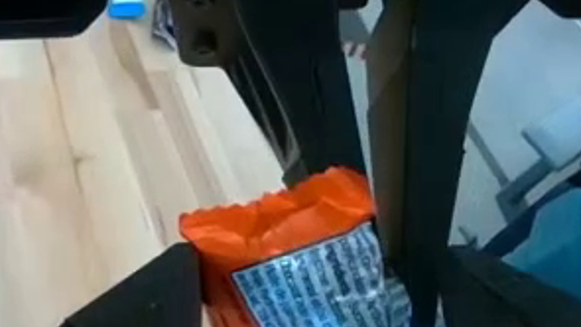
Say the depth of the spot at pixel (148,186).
48.5 centimetres

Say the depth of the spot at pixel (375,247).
11.1 centimetres

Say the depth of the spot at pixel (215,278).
10.6 centimetres

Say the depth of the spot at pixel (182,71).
58.6 centimetres

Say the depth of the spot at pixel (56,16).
15.0 centimetres

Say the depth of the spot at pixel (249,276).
10.4 centimetres

